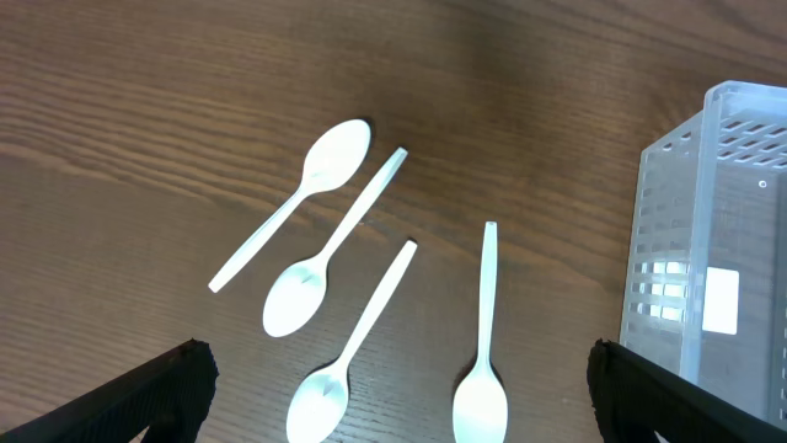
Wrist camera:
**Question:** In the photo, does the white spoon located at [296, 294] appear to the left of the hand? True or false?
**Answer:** True.

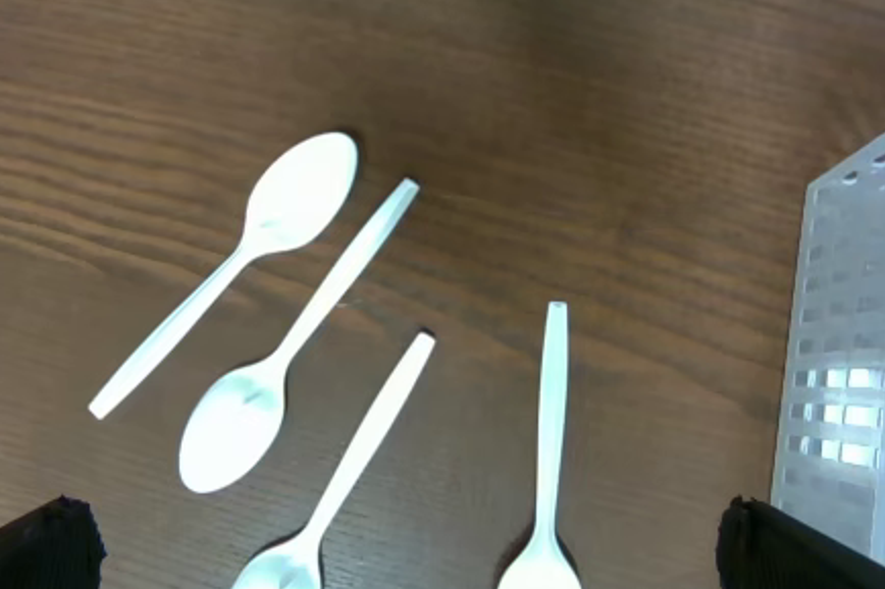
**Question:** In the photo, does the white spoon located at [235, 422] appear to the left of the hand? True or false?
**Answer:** True.

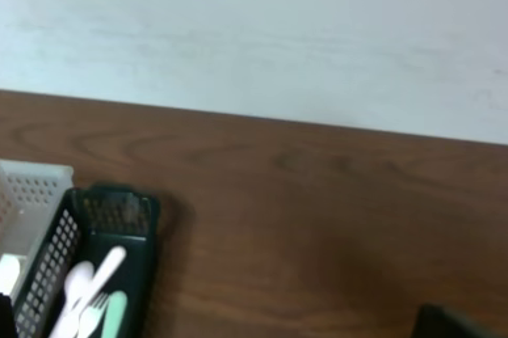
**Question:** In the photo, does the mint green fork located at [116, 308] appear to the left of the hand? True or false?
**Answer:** True.

